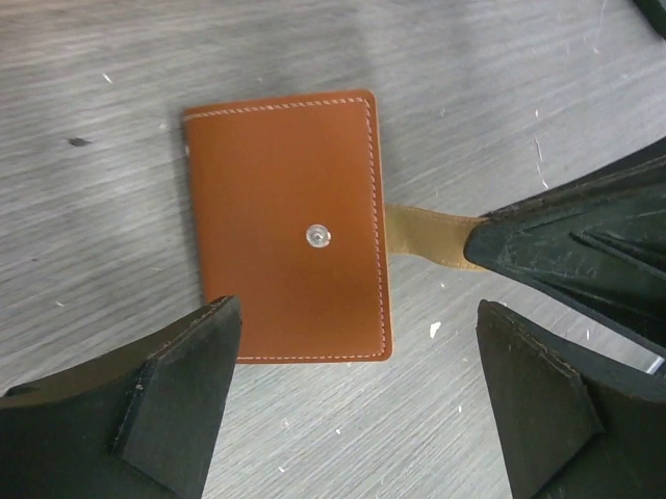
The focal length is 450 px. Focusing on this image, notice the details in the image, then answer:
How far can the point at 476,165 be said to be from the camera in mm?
280

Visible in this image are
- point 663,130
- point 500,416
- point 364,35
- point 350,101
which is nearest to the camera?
point 500,416

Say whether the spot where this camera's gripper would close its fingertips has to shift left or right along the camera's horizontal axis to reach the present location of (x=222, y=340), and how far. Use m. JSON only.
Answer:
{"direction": "left", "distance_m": 0.039}

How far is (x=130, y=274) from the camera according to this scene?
0.18 metres

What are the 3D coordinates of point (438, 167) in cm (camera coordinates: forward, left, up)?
(26.4, -6.3, 4.9)

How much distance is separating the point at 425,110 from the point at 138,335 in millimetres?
186

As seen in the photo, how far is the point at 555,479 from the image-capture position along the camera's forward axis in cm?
8.5

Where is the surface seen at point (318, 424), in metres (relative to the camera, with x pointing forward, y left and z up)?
(0.234, 0.007, -0.091)

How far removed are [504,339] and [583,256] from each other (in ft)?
0.17

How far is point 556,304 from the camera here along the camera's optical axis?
341 millimetres

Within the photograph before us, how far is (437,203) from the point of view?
0.27 m

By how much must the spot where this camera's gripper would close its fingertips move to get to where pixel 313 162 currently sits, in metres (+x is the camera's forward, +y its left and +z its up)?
(0.018, 0.015, 0.051)

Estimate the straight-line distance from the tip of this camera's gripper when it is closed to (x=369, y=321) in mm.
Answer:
29

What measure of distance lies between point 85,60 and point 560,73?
0.999ft

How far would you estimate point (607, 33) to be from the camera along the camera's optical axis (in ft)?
1.14

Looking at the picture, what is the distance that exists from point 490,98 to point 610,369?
0.785 ft

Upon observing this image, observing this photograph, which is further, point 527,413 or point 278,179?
point 278,179

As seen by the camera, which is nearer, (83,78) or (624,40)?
(83,78)

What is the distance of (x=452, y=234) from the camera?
6.29 inches

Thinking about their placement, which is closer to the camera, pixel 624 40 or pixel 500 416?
pixel 500 416

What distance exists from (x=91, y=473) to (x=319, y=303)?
0.367 feet

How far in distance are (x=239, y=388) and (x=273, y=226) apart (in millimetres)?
83

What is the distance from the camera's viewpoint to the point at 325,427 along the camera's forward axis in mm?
236

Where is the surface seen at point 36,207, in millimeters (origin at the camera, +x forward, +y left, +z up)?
(165, 104, 15)

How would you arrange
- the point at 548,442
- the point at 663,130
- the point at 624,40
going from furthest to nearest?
the point at 663,130
the point at 624,40
the point at 548,442

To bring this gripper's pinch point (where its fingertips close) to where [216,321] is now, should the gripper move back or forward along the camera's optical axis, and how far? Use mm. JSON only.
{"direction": "back", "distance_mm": 21}

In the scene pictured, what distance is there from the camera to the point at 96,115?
17.2cm
